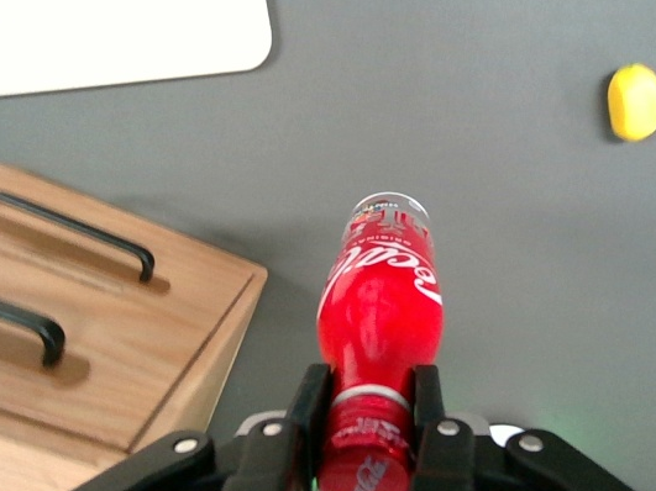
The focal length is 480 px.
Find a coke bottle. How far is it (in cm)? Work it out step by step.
Location: (378, 302)
Edges: (321, 354), (436, 354)
Apparent size = 436 - 321 = 115 px
Real size ≈ 4.2 cm
Depth = focal length * real size / apparent size = 480 * 4.2 / 115 = 17.5 cm
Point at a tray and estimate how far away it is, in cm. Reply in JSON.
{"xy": [120, 6], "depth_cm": 50.2}
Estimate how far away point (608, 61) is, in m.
0.53
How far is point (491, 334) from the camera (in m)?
0.65
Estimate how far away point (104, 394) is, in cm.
32.8
